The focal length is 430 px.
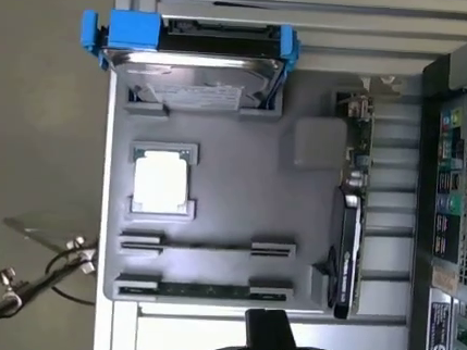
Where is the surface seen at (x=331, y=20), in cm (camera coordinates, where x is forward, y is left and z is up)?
(38.6, -8.9, 14.1)

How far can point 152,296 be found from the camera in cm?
34.7

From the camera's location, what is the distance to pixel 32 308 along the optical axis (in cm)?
120.2

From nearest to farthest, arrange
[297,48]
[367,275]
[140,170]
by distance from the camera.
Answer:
[297,48], [140,170], [367,275]

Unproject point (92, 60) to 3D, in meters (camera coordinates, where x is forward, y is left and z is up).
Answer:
(1.229, 0.407, 0.333)

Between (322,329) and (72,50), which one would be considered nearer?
(322,329)

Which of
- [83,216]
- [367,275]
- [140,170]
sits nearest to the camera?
[140,170]

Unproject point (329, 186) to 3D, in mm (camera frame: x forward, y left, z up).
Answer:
(375, -83, -10)

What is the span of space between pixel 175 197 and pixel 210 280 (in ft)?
0.26

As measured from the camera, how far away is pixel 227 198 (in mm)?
372

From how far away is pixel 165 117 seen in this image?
0.37 metres

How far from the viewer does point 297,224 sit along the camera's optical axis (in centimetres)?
37.3

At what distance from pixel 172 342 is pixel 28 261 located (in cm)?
98.4

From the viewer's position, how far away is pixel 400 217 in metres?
0.38

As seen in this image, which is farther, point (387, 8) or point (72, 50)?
point (72, 50)

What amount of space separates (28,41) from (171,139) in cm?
107.6

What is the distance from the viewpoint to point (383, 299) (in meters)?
0.38

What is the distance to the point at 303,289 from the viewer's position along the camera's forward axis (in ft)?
1.22

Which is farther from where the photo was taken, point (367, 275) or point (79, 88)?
point (79, 88)

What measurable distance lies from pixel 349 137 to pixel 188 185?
0.14 m

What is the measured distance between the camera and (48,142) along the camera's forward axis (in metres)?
1.22

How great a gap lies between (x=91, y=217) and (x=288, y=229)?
3.124 ft

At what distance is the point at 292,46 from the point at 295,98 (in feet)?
0.53
